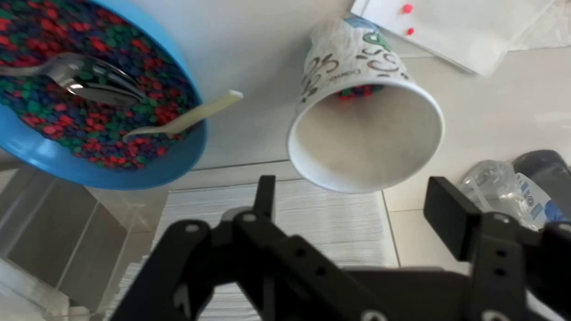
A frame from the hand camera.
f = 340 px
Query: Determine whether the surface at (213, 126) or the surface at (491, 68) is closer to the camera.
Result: the surface at (491, 68)
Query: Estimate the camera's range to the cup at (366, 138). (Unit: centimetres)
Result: 24.6 centimetres
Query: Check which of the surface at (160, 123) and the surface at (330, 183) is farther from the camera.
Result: the surface at (160, 123)
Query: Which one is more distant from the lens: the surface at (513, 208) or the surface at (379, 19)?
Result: the surface at (513, 208)
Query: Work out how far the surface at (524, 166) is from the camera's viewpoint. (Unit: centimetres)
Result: 35.6 centimetres
